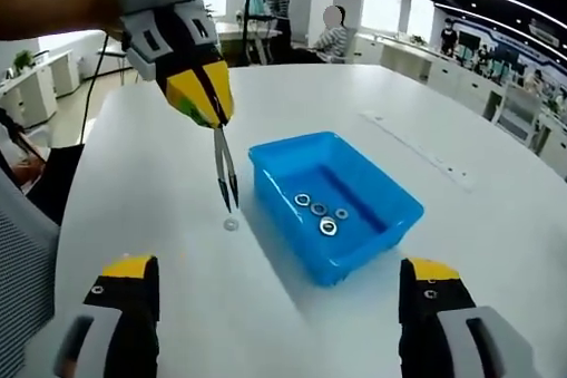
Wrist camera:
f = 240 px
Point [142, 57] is 7 inches above the work surface.
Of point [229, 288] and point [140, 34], point [140, 34] is higher.
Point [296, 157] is 1 inch above the work surface.
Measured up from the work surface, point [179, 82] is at 6 inches.
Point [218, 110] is 5 inches above the work surface.
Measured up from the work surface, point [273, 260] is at 0 inches.
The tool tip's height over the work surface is 3 inches.
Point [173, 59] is 7 inches above the work surface.
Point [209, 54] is 6 inches above the work surface.
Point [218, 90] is 6 inches above the work surface.
